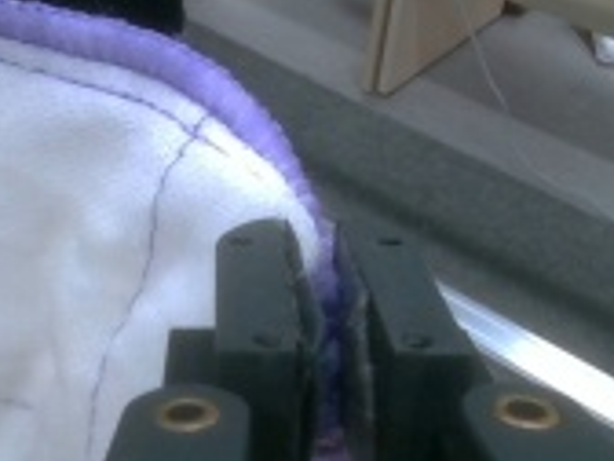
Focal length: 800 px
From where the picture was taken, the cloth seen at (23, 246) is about 13 cm away.
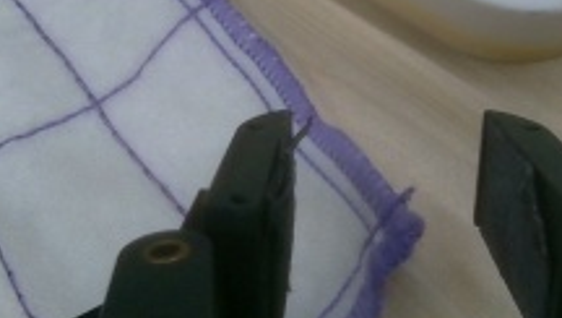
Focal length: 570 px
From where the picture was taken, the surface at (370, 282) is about 13 cm away.
